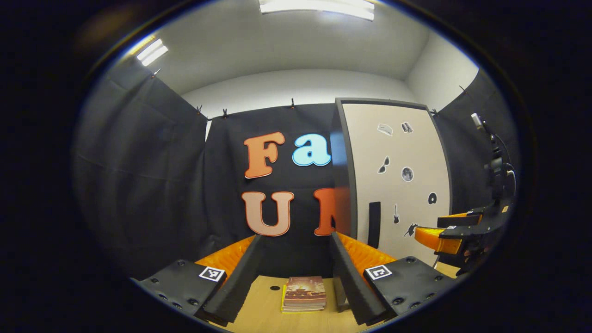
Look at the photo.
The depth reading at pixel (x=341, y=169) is 488mm.
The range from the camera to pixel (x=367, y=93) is 1526mm.
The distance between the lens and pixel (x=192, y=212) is 685mm.
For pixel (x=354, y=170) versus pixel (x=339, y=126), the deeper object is pixel (x=339, y=126).
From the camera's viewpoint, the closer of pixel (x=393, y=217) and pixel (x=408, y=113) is pixel (x=393, y=217).
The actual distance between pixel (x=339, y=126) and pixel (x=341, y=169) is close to 168mm.
